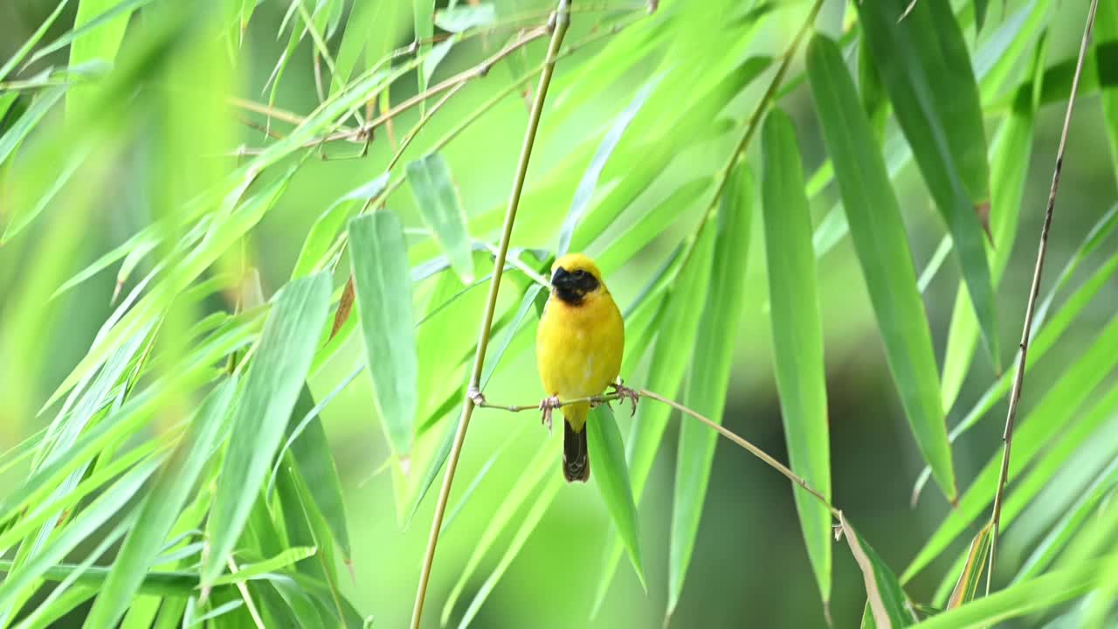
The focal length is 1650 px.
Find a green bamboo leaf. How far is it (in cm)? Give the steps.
Pixel: (798, 335)
Edge pixels: (775, 110), (825, 604)
Size in pixels = sqrt((825 - 775)**2 + (604 - 110)**2) = 497 px
Physical size ~ 30.4 cm
Depth = focal length * physical size / size in pixels = 1650 * 30.4 / 497 = 100.9 cm
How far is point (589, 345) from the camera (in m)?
0.93
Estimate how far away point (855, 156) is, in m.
0.99
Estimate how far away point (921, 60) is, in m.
0.99
